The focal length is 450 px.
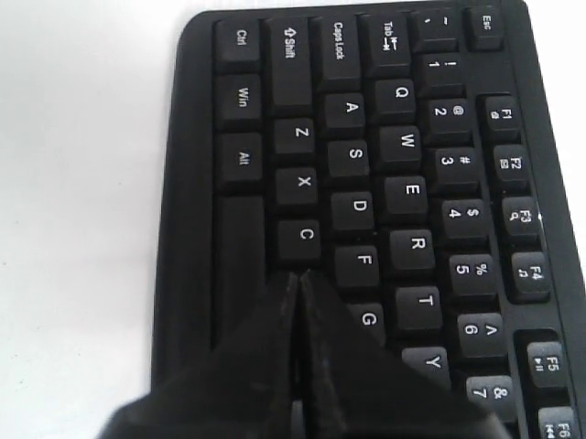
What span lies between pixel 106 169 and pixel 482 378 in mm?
149

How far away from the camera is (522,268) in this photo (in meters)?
0.149

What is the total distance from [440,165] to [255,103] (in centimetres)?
7.0

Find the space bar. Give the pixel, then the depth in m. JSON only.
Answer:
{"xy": [240, 265], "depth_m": 0.151}

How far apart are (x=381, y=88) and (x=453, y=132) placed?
0.100 feet

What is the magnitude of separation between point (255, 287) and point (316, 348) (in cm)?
7.3

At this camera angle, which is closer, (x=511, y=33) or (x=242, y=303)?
(x=242, y=303)

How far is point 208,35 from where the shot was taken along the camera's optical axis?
177mm

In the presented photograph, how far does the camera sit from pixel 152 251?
166 millimetres

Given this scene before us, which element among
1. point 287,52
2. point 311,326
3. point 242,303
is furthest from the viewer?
point 287,52

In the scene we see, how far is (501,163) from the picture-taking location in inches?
6.26

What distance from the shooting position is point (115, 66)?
0.605 ft

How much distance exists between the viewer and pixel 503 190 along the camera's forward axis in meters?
0.159

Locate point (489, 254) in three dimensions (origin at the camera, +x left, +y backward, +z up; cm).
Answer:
(-6.6, -15.3, -1.8)

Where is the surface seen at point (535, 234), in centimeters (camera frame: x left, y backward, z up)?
(-8.1, -15.3, -1.1)

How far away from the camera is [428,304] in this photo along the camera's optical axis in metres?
0.147

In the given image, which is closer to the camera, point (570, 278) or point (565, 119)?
point (570, 278)

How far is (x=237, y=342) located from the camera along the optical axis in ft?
0.260
